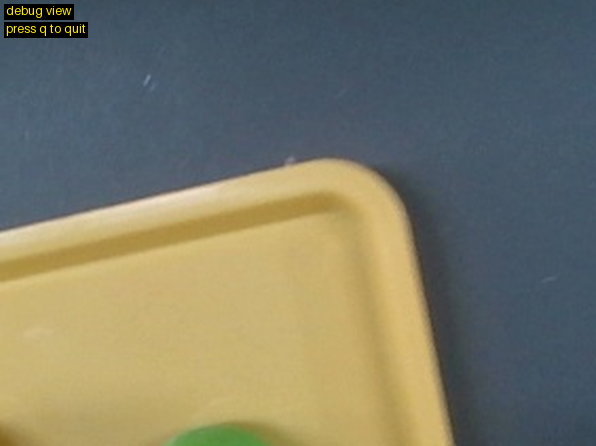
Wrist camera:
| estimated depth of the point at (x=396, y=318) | 37 cm |
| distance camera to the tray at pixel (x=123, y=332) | 41 cm |
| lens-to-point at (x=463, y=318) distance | 39 cm |
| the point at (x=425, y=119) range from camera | 39 cm |
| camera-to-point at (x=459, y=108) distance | 38 cm |
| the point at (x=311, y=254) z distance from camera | 39 cm |
